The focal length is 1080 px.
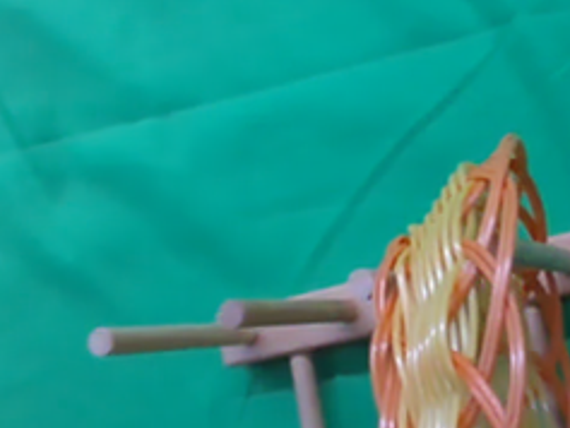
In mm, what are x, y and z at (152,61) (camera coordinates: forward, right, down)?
(469, -54, -64)

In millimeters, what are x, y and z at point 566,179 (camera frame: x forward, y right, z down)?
(393, 104, -13)

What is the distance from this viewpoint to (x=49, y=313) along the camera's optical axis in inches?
19.05

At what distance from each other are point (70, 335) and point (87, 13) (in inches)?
5.38

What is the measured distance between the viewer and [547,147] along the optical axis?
1.303 feet

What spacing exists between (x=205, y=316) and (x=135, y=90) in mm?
100

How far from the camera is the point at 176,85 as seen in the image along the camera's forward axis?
46.4 cm

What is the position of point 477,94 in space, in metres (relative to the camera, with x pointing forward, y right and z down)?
(0.410, 0.073, -0.046)

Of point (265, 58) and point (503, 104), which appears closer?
point (503, 104)

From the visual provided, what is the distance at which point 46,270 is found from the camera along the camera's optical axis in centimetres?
48.5

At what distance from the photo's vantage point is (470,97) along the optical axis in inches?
16.17

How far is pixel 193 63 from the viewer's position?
46.1 centimetres

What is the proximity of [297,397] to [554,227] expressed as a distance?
12.3 centimetres

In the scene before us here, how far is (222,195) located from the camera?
0.453 m

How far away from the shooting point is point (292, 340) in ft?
1.401

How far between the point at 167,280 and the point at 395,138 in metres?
0.113

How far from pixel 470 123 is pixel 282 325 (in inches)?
4.10

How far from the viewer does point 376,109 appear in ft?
1.400

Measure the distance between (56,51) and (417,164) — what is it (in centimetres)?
17.0
